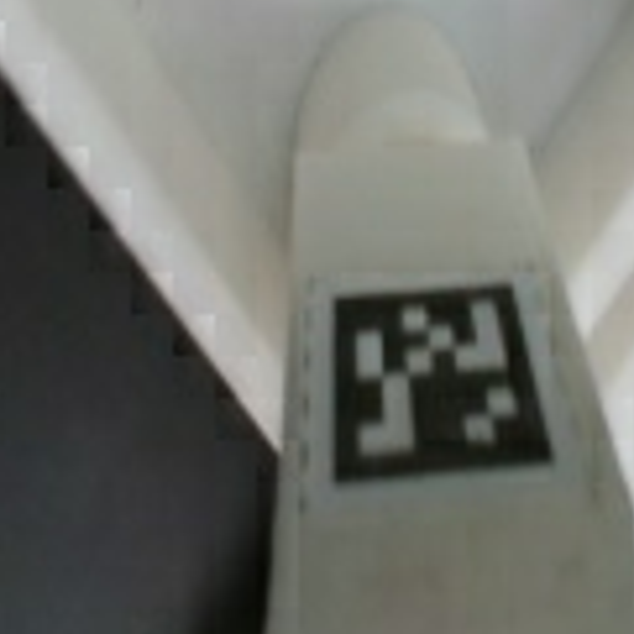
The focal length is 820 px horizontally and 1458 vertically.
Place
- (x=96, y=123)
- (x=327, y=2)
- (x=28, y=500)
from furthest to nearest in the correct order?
(x=28, y=500) → (x=327, y=2) → (x=96, y=123)

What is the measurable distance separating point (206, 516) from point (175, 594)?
1.2 cm

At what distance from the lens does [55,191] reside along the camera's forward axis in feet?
0.469

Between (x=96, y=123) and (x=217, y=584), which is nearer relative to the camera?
(x=96, y=123)

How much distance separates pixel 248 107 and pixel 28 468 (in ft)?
0.183

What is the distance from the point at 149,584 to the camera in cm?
16.5

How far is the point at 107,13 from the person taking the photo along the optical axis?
128 mm

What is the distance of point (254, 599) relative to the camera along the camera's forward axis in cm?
16.8

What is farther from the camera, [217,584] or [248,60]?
[217,584]

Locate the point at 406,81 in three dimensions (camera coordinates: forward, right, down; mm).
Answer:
(126, 14, -20)

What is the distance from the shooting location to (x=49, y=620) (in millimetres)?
165

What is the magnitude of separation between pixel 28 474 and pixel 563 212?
3.89 inches

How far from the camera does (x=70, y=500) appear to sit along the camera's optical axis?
159mm

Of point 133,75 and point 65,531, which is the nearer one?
point 133,75

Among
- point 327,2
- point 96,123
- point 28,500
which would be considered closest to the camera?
point 96,123

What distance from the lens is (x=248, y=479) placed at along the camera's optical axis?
0.161 metres

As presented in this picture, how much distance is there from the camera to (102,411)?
15.5cm

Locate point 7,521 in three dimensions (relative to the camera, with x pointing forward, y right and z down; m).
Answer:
(0.159, -0.056, 0.021)

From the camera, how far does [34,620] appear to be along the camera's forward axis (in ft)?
0.541

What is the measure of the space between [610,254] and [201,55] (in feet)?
0.224

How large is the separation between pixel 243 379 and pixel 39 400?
0.158 ft

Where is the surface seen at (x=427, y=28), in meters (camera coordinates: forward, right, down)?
(0.136, 0.018, -0.027)

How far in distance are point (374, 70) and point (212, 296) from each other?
3.2 centimetres
